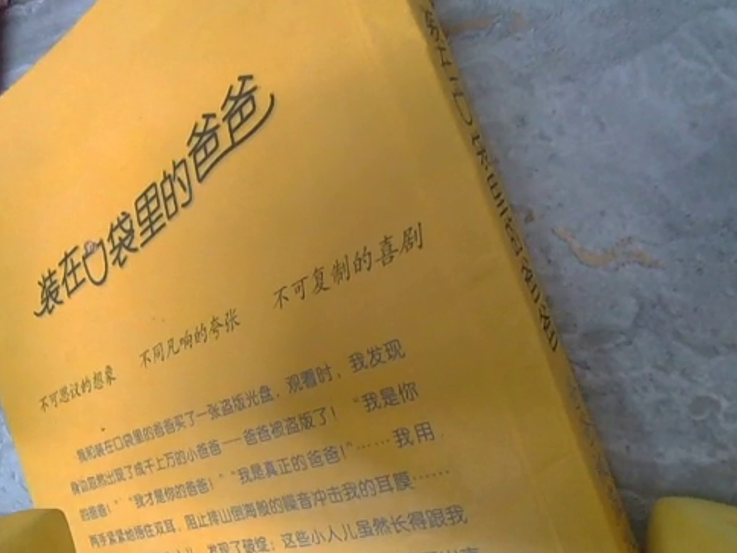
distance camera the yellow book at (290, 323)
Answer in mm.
106 mm
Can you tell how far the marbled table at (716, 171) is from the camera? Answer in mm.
84 mm
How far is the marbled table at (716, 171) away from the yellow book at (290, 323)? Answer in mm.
70 mm
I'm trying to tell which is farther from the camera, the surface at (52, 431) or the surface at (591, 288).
the surface at (52, 431)
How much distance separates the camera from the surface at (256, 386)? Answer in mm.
112 mm
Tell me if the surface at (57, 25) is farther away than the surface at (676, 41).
yes
